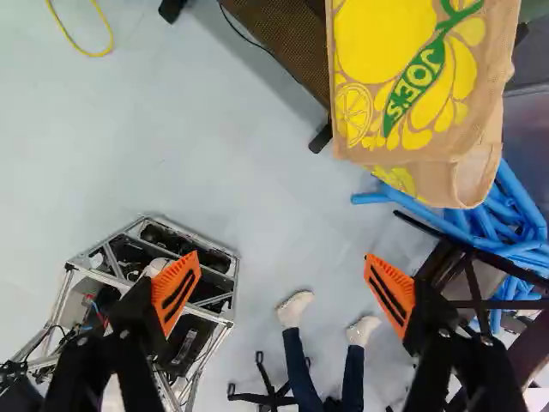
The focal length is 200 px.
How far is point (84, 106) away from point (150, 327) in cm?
130.8

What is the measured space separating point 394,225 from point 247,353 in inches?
55.94

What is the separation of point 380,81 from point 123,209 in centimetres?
129.0

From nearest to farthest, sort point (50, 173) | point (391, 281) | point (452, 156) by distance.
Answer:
1. point (391, 281)
2. point (452, 156)
3. point (50, 173)

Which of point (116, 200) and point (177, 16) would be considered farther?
point (116, 200)

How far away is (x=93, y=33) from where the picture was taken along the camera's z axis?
85.0 cm

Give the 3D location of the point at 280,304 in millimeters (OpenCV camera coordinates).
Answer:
(-21, 638, 1439)

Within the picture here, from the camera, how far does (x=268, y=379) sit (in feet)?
5.023

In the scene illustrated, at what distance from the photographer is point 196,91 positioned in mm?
981

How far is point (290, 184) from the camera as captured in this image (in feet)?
3.892

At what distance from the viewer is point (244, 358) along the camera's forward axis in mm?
1556

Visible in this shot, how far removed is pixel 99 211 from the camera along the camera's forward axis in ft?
3.555

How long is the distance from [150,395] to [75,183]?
4.593 ft

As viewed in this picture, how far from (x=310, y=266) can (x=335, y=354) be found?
92.3cm

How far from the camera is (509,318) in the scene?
1.595 meters

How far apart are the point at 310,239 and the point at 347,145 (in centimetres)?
92.6

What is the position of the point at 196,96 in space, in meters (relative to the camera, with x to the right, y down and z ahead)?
(-0.421, -0.565, 0.987)

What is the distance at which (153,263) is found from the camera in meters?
0.751

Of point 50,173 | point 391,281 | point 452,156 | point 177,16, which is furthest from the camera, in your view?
point 50,173

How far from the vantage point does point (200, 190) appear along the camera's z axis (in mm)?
1132

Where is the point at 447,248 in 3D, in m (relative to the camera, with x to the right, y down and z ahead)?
(0.784, 0.168, 0.970)

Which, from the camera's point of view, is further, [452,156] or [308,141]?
[308,141]

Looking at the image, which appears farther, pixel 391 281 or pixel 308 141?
pixel 308 141
